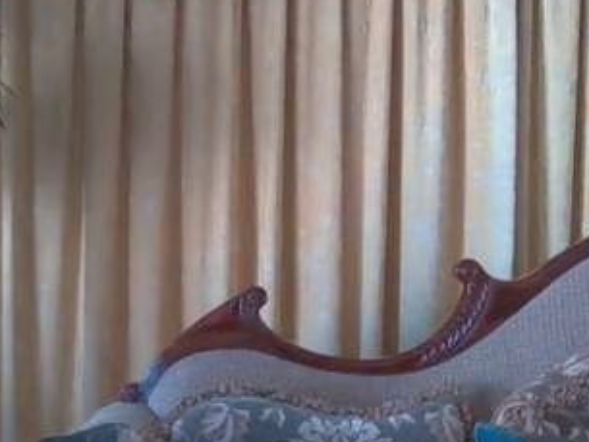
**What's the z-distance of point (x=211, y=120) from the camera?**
Its depth is about 2529 millimetres.

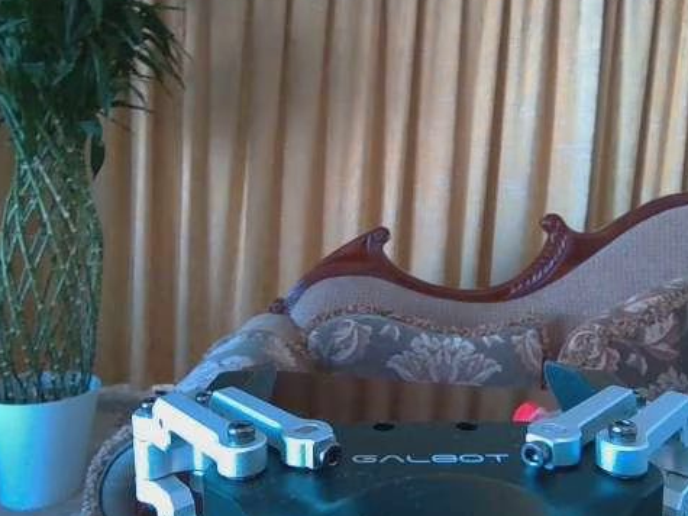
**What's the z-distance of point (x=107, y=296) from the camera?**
Its depth is about 2515 millimetres.

